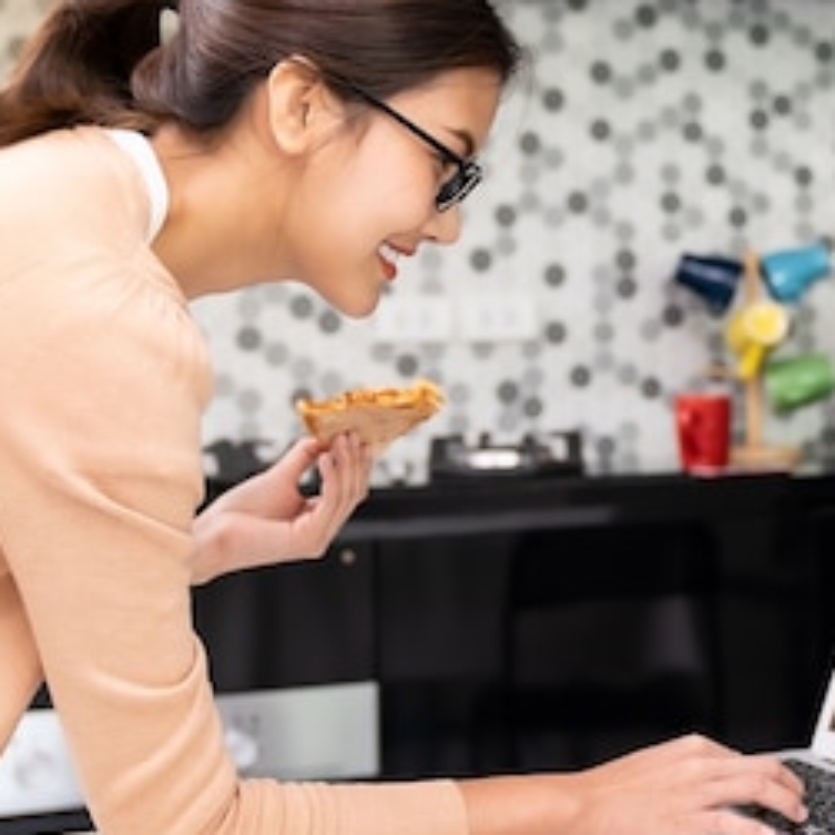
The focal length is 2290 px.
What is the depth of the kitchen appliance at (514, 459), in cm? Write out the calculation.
Edge pixels: (428, 458), (584, 453)
Actual size: about 26.6 cm
Size in pixels = sqrt((584 - 428)^2 + (458 - 453)^2) = 156 px
Depth = focal length * actual size / size in pixels = 2290 * 26.6 / 156 = 390.5 cm
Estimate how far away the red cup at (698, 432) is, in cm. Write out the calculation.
Edge pixels: (702, 390), (702, 474)
Actual size: about 15.1 cm
Size in pixels = 474 - 390 = 84 px
Depth = focal length * actual size / size in pixels = 2290 * 15.1 / 84 = 411.7 cm
